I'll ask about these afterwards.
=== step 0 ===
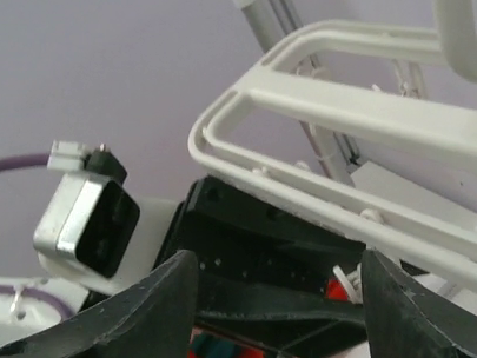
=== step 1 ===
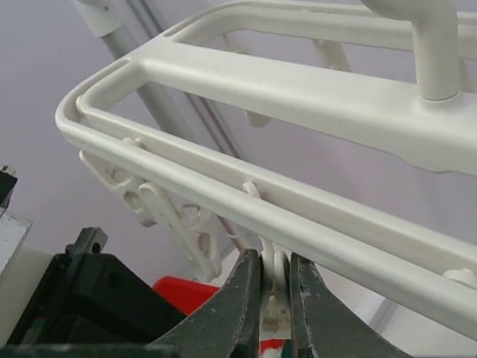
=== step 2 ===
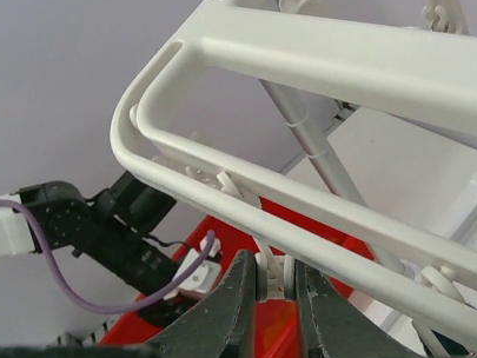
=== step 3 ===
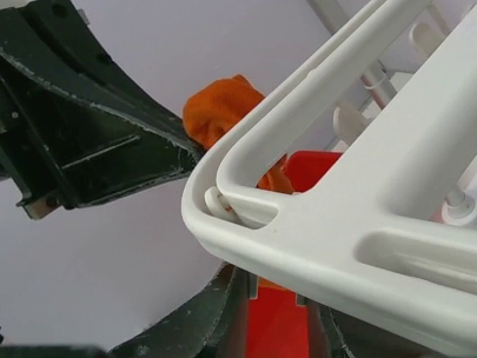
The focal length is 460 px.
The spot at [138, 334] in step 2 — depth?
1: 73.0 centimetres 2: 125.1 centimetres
1
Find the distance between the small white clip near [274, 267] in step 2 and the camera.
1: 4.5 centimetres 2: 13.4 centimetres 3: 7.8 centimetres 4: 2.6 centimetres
2
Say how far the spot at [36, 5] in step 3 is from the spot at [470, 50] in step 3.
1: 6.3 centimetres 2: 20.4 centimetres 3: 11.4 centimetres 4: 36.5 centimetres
2
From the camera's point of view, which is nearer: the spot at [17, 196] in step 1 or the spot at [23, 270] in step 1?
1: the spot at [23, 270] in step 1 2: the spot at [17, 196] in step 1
1
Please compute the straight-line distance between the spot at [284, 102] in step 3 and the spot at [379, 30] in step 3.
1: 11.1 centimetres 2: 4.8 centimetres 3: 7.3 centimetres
2
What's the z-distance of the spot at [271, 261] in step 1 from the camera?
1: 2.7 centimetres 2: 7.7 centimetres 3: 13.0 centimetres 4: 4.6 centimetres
3
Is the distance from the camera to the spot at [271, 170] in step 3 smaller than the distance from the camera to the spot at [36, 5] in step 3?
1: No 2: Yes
2
